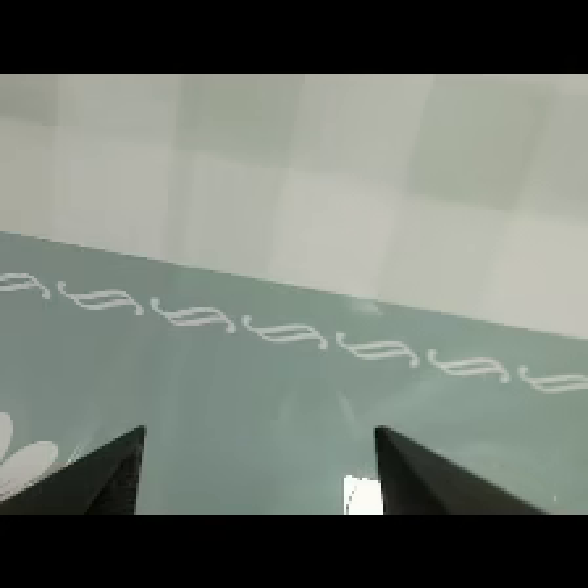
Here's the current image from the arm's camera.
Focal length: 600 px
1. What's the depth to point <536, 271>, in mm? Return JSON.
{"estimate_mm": 236}
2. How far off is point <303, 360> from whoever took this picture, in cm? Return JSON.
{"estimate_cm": 25.5}
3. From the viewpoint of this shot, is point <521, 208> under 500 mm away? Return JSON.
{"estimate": true}
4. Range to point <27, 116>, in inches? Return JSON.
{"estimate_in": 8.8}
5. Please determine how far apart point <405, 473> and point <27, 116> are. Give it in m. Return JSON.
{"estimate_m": 0.181}
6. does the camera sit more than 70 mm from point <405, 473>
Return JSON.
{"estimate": true}
